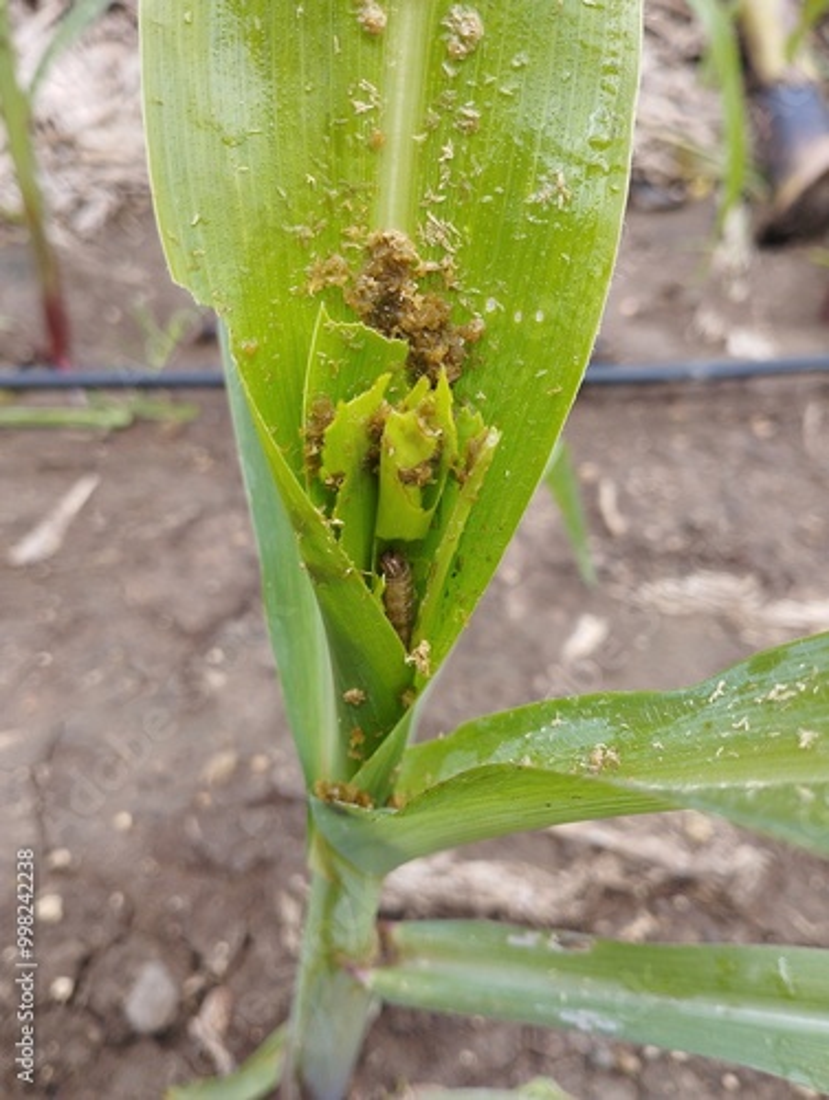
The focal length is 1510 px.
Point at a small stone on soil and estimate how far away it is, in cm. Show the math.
Position in the image: (152, 999)
Endpoints: (146, 1032), (157, 960)
Span in the image = sqrt((157 - 146)^2 + (1032 - 960)^2) = 73 px
Physical span ≈ 2.2 cm
Depth = focal length * physical span / span in the image = 1510 * 2.2 / 73 = 45.5 cm
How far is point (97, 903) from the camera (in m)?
0.475
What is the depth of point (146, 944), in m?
0.467
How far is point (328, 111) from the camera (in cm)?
32.9
